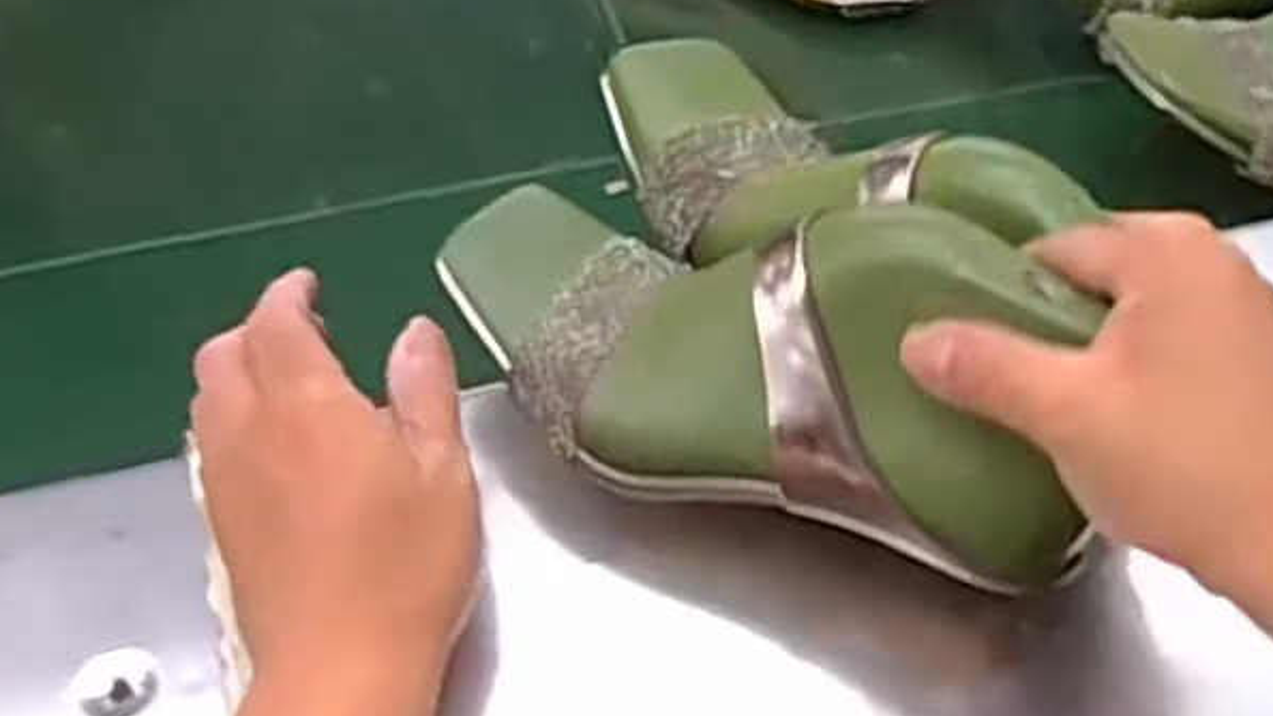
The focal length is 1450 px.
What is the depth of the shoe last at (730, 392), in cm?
46.7
